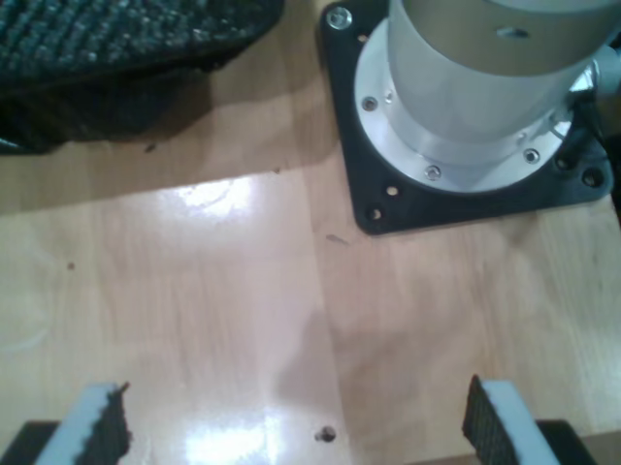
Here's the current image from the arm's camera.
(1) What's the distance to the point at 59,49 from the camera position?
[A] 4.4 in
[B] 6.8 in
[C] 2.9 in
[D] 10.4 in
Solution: [D]
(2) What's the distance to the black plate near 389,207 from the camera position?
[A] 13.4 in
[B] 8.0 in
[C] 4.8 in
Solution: [A]
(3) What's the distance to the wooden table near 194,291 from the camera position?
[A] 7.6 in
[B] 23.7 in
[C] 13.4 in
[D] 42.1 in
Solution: [C]
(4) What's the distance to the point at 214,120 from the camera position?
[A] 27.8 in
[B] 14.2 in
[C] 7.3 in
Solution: [B]
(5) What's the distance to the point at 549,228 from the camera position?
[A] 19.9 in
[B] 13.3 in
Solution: [B]
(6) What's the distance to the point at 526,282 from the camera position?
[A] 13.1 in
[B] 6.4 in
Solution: [A]
